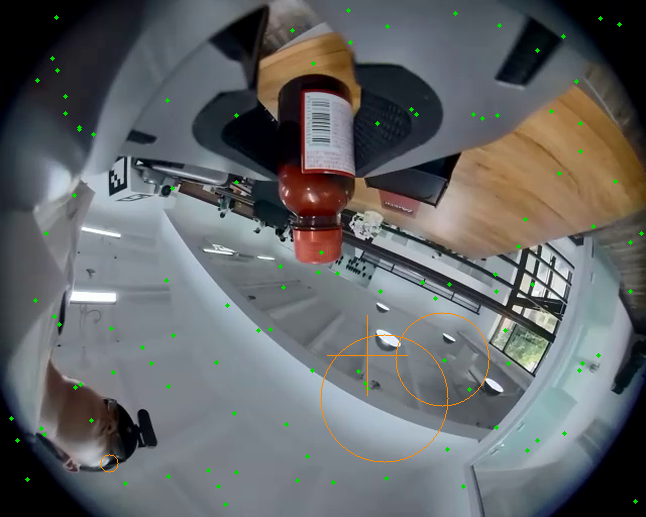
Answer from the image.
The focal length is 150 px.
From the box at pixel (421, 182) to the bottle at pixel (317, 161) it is 0.4 m.
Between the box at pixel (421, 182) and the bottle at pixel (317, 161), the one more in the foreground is the bottle.
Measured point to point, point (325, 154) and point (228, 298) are 2.1 m apart.
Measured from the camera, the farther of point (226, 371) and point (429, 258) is point (429, 258).
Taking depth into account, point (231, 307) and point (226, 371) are 1.0 m apart.
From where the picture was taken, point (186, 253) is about 2.3 m away.
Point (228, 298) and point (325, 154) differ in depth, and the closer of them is point (325, 154).
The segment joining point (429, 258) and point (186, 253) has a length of 7.1 m.
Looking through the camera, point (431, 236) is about 0.8 m away.
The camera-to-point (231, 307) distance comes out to 1.7 m.
